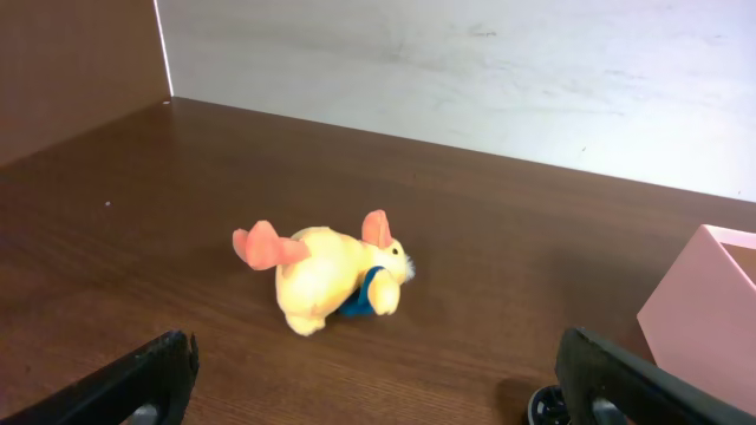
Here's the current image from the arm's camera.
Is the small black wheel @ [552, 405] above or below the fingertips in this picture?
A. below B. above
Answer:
A
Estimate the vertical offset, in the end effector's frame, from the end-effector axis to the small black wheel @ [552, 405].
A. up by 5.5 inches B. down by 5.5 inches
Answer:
B
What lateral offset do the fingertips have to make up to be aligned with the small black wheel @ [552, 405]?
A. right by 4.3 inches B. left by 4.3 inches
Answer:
A
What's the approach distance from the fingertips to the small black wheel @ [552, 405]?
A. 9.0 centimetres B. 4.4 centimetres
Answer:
A
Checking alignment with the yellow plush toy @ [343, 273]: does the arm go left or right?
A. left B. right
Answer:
A
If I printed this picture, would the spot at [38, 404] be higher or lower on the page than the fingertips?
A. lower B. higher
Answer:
A
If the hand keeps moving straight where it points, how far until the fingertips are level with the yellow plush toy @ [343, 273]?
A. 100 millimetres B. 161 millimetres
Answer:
B
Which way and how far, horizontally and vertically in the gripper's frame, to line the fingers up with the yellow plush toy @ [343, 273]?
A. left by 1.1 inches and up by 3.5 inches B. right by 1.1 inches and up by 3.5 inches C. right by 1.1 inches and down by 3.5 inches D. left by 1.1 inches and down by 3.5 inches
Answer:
D
